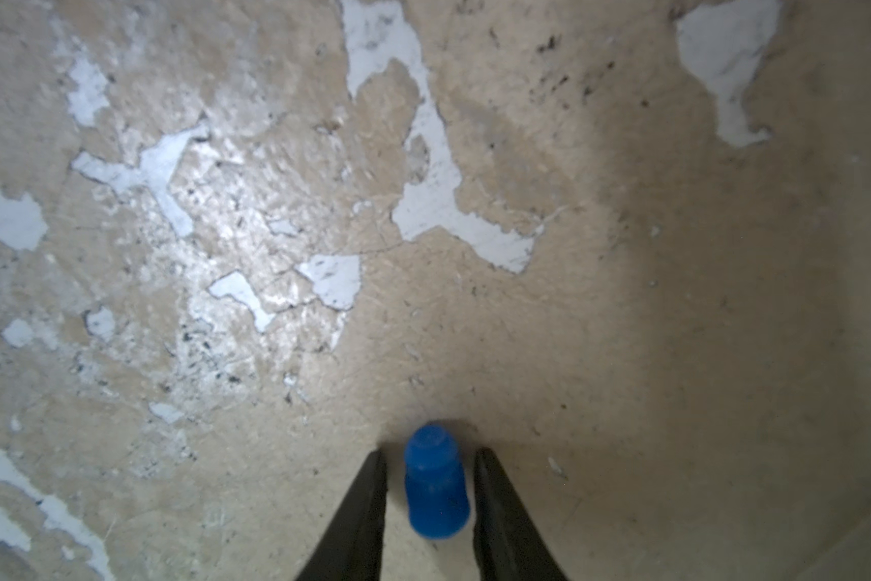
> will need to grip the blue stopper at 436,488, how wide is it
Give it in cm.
Approximately 1.5 centimeters.
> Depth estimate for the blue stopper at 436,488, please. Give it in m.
The depth is 0.082 meters.
